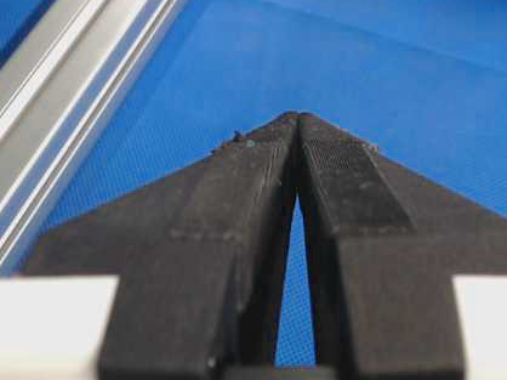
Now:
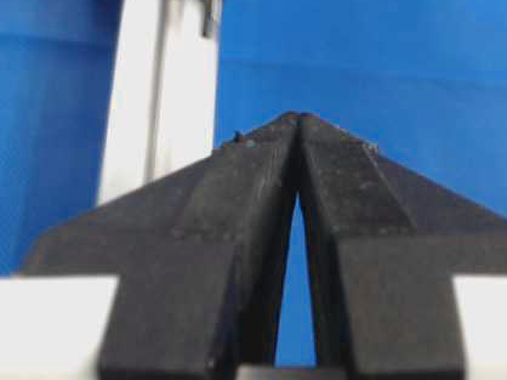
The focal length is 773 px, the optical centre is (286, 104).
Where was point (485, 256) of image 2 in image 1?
on the gripper
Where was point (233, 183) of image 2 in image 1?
on the gripper
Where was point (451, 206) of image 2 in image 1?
on the gripper
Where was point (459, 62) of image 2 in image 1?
out of view
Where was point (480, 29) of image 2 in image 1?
out of view
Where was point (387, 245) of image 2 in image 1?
on the gripper
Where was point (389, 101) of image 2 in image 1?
out of view
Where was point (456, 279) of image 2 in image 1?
on the gripper
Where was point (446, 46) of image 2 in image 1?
out of view
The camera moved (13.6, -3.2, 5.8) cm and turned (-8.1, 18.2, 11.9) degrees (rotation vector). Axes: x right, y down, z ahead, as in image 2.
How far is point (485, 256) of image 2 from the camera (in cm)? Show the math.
Same point in image 1: it moves with the camera, so can't triangulate
Depth ≈ 7.2 cm
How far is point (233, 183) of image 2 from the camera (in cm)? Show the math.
Same point in image 1: it moves with the camera, so can't triangulate
Depth ≈ 9.9 cm
